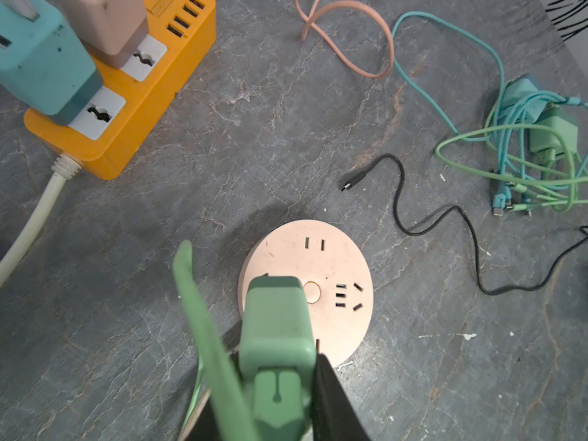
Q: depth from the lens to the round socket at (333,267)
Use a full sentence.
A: The distance from the camera to the round socket at (333,267) is 186 mm.
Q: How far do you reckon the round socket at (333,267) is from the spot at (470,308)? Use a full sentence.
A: The real-world distance between the round socket at (333,267) and the spot at (470,308) is approximately 168 mm.
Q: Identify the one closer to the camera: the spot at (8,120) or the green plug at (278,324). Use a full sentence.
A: Between the spot at (8,120) and the green plug at (278,324), the one more in the foreground is the green plug at (278,324).
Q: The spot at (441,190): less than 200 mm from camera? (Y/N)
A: N
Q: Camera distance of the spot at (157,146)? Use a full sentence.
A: The spot at (157,146) is at a depth of 190 mm.
